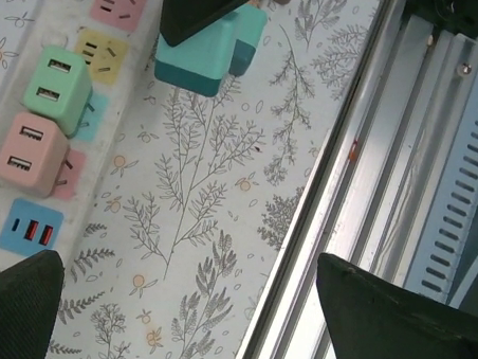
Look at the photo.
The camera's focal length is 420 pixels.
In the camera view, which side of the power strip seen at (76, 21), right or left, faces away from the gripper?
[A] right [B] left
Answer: B
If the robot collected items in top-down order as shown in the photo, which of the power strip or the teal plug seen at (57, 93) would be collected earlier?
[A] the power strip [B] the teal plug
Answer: A
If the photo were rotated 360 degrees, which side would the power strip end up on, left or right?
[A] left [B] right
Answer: A
